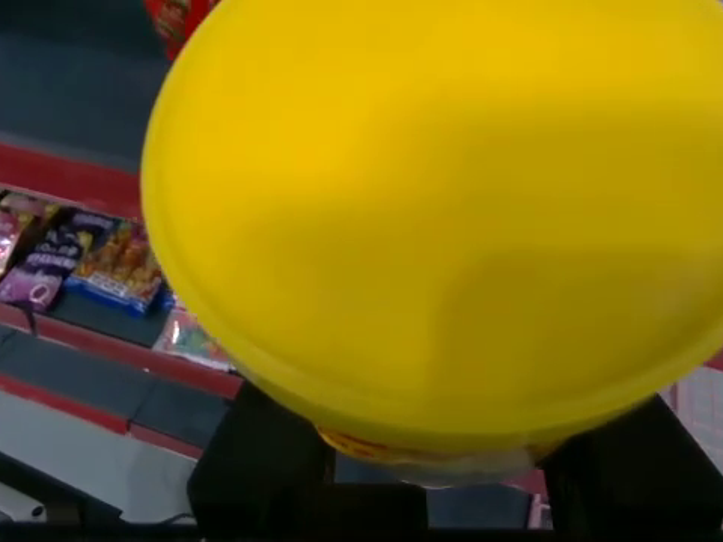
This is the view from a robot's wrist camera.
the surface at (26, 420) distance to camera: 48.3 inches
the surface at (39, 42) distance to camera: 21.1 inches
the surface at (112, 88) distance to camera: 18.6 inches
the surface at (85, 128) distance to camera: 17.1 inches
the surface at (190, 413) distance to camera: 45.4 inches
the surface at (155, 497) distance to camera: 43.6 inches
